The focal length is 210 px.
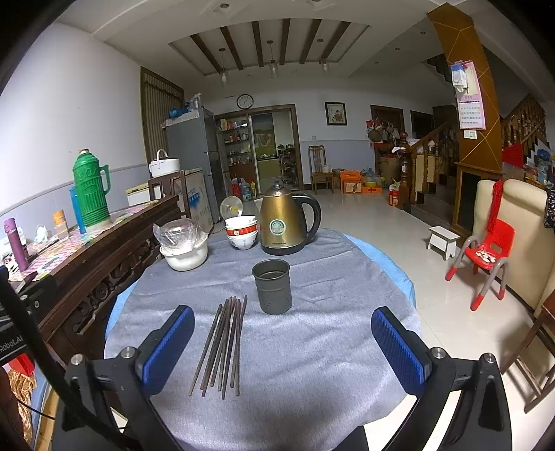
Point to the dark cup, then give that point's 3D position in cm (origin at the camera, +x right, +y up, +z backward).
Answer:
[272,286], at (-1.6, -8.4, -42.3)

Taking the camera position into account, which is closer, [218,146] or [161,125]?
[161,125]

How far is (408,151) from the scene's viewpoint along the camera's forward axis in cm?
250.4

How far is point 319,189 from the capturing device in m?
4.67

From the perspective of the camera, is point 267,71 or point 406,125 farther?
point 406,125

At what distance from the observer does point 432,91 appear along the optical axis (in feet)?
11.29

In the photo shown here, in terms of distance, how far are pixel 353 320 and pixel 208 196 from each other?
9.389 feet

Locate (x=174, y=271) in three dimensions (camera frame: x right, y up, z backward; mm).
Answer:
(-371, -95, -679)

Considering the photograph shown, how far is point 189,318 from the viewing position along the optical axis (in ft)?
0.35

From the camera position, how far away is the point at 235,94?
3.82 meters

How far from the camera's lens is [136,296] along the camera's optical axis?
54.2 cm

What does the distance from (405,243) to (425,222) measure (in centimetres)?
82.2

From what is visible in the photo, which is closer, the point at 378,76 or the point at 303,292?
the point at 303,292

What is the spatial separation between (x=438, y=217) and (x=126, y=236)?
3.04 m

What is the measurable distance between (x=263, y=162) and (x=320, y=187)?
4.935 ft

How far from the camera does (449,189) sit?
2.25 meters

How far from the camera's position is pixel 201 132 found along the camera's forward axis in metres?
2.58

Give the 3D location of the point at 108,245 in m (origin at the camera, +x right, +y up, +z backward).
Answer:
(-0.567, -0.001, -0.535)
